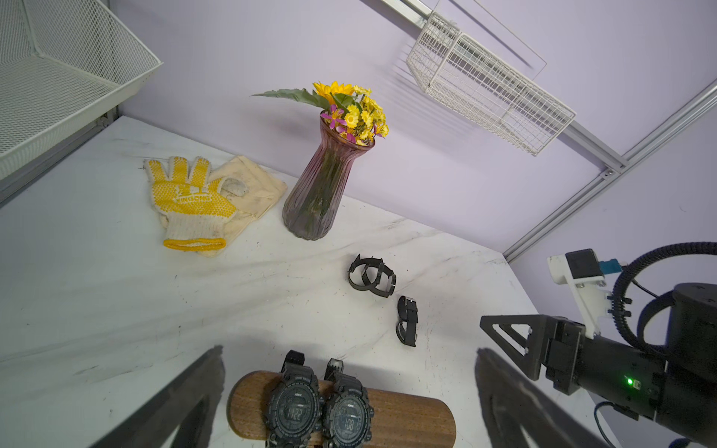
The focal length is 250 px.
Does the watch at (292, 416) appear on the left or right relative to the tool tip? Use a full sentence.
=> In the photo, the watch at (292, 416) is found to the left of the gripper.
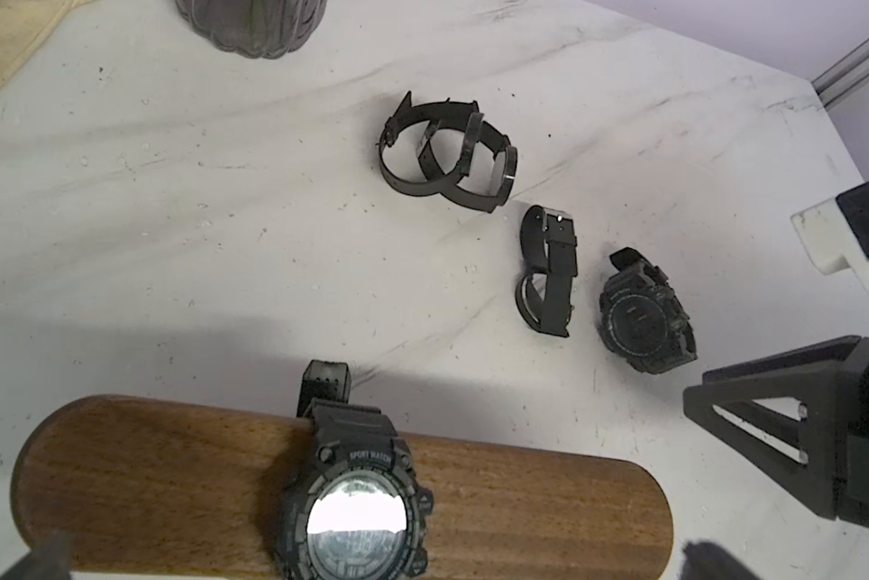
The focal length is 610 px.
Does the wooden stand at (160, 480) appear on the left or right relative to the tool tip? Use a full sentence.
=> In the photo, the wooden stand is found to the left of the gripper.
